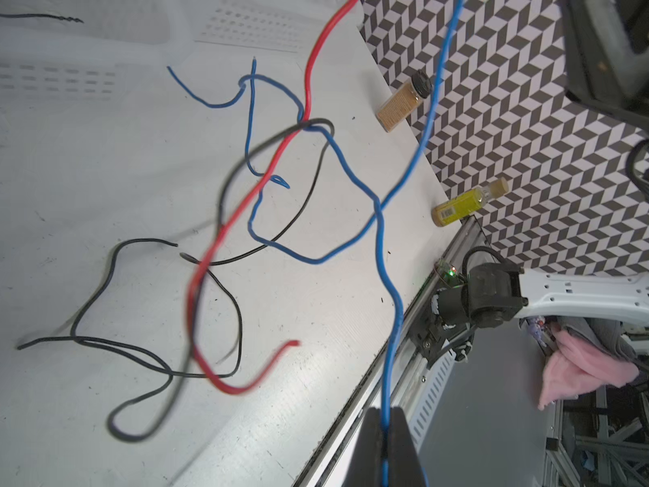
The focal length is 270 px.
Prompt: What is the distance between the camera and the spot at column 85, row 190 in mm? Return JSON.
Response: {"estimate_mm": 280}

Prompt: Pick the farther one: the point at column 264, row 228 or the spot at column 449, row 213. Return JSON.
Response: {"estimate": "spot at column 449, row 213"}

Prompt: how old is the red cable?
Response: Can't tell its age from a photo.

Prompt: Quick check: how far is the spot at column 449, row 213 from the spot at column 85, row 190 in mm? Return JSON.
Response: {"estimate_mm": 505}

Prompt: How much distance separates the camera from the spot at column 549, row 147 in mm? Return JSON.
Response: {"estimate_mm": 484}

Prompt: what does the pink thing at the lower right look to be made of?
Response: soft cloth

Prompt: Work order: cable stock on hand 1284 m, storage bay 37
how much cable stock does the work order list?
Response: It lists 1284 m of cable stock on hand.

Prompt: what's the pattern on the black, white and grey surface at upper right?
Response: repeating geometric, like tiled diamonds or cubes

